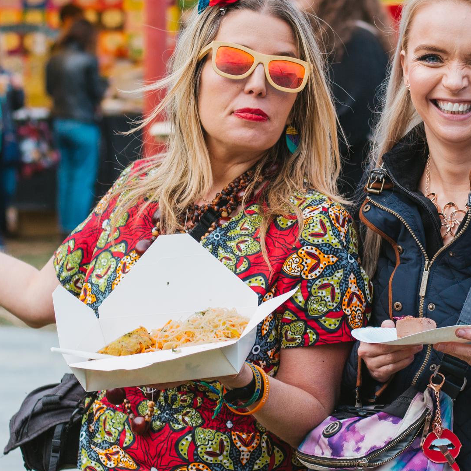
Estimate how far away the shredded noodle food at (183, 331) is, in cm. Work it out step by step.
Edges: (100, 349), (246, 325)
True size ≈ 25.8 cm
Apparent size = √((246 − 100)² + (349 − 325)²) = 148 px
Focal length ≈ 1060 px
Distance = focal length × true size / apparent size = 1060 × 25.8 / 148 = 184.8 cm
